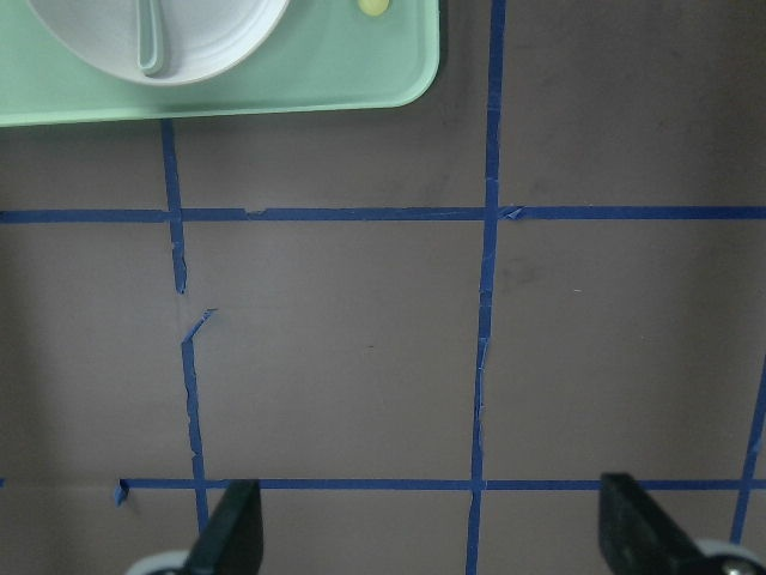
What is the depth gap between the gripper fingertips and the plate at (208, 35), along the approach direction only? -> 0.250 meters
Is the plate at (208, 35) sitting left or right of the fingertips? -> Left
